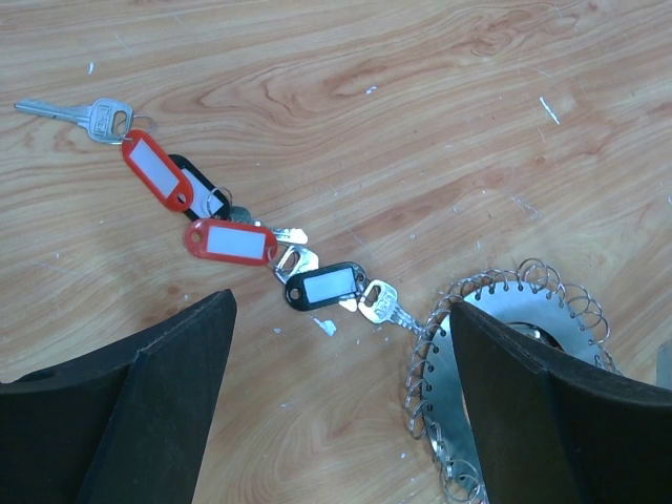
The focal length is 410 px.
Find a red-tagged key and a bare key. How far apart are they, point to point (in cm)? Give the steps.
Red-tagged key: at (145, 158), depth ≈ 21.2 cm
Bare key: at (97, 118), depth ≈ 21.5 cm
Gap in the image plane ≈ 3.6 cm
Depth gap = 21.5 − 21.2 = 0.3 cm
Straight-line distance = √(gap in the image plane² + depth gap²) = √(3.6² + 0.3²) = 3.6 cm
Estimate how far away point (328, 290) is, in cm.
23.5
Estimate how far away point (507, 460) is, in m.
0.096
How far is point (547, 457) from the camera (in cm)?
7.7
